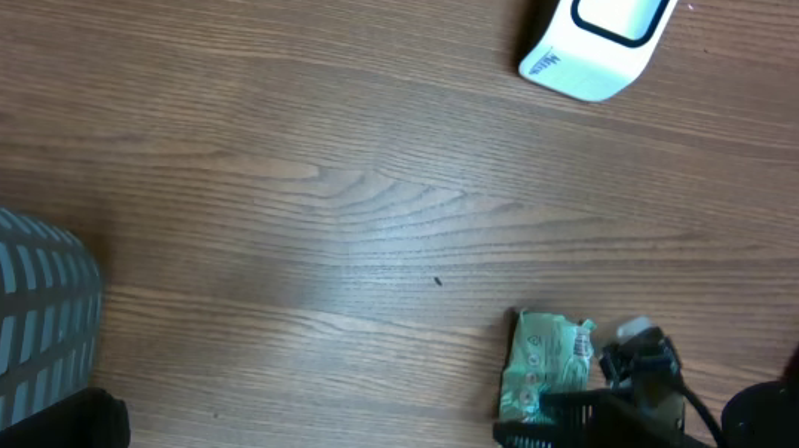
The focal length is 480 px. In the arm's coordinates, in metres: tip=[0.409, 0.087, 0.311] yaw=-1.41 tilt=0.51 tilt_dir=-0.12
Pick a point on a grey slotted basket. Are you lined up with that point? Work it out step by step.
Grey slotted basket: at (20, 276)
Going straight down, the gripper lands at: (294, 298)
Gap right in the picture ≈ -0.132 m
Gap up in the picture ≈ 0.023 m
Picture right, in the arm's axes = (cos(yaw), sin(yaw)) = (cos(-1.41), sin(-1.41)) = (0.160, -0.987)
Picture up, in the arm's axes = (-sin(yaw), cos(yaw)) = (0.987, 0.160)
Move = gap right × picture right + gap up × picture up = -0.132 × (0.160, -0.987) + 0.023 × (0.987, 0.160) = (0.002, 0.134) m
New position = tip + move = (0.409, 0.087) + (0.002, 0.134) = (0.411, 0.221) m
Length of the move = √(0.002² + 0.134²) = 0.134 m
Lined up (within 0.02 m)? 0.134 ≥ 0.02, so no
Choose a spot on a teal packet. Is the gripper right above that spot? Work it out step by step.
Teal packet: at (551, 349)
Going straight down, the gripper lands at: (294, 298)
Gap right in the picture ≈ 0.212 m
Gap up in the picture ≈ -0.041 m
Picture right, in the arm's axes = (cos(yaw), sin(yaw)) = (cos(-1.41), sin(-1.41)) = (0.160, -0.987)
Picture up, in the arm's axes = (-sin(yaw), cos(yaw)) = (0.987, 0.160)
Move = gap right × picture right + gap up × picture up = 0.212 × (0.160, -0.987) + (-0.041) × (0.987, 0.160) = (-0.007, -0.216) m
New position = tip + move = (0.409, 0.087) + (-0.007, -0.216) = (0.402, -0.129) m
Length of the move = √((-0.007)² + (-0.216)²) = 0.216 m
Lined up (within 0.02 m)? 0.216 ≥ 0.02, so no
